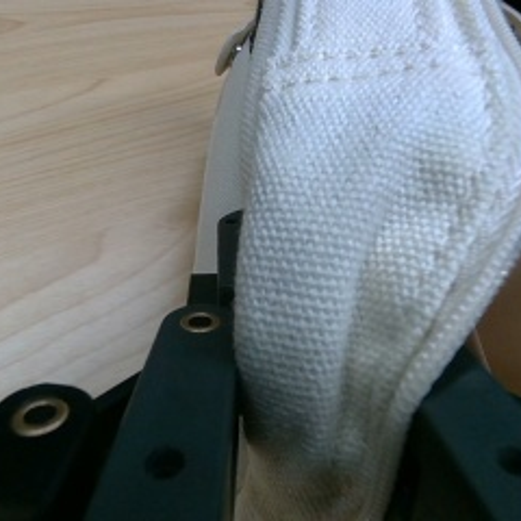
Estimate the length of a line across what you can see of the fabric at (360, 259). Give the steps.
Real size ≈ 3.8 cm
Edges: (240, 258), (513, 261)
Size in the image = √((513 - 240)² + (261 - 258)²) = 273 px
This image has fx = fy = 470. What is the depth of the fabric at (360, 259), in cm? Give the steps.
Distance = focal length × real size / size in the image = 470 × 3.8 / 273 = 6.5 cm
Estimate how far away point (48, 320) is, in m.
0.168
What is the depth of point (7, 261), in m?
0.176
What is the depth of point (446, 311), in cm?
6.4
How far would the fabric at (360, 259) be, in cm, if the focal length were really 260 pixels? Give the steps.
Distance = focal length × real size / size in the image = 260 × 3.8 / 273 = 3.6 cm
